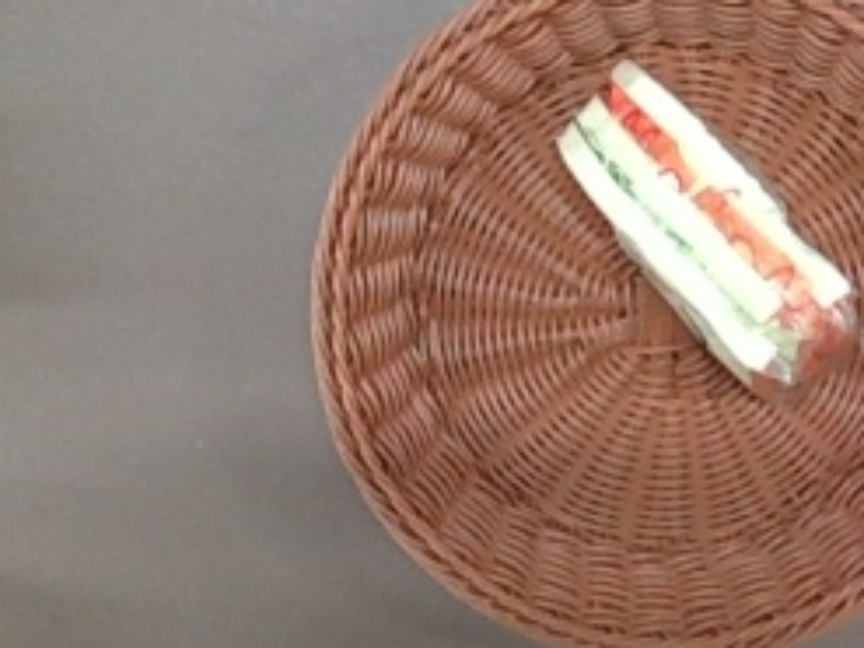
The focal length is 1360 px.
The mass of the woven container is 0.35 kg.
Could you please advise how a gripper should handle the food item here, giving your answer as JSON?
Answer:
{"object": "wrapped sandwich", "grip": "across its narrower width, near the middle", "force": "gentle", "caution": "avoid squashing the soft bread and fillings or tearing the clear wrapping"}
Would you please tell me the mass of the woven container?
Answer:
It is 0.35 kg.
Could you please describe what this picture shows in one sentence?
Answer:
A wrapped sandwich with red and green fillings lies in a round, brown woven basket on a plain grey surface.
Ignore everything else; how wide is the sandwich at 704,232? Reply in plain English.
Answer:
About 2.1 inches across.
Which is at a greater distance from the camera, the basket at 491,436 or the sandwich at 704,232? Reply in plain English.
Answer:
I think the basket.
Straight-line distance, the sandwich at 704,232 to the basket at 491,436? Reply in plain English.
Answer:
Around 6.1 inches, point to point.
